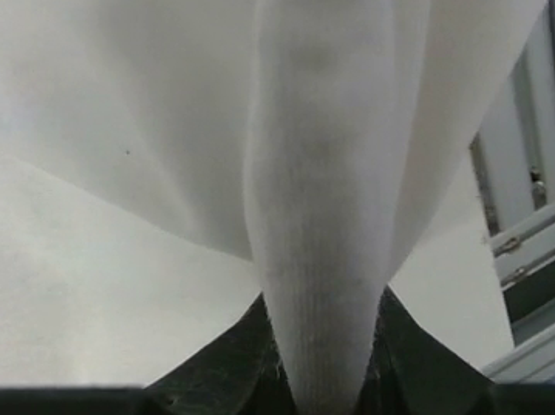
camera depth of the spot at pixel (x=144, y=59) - 18cm.
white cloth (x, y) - (x=322, y=222)
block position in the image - Not in frame.
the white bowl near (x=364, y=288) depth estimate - Not in the image.
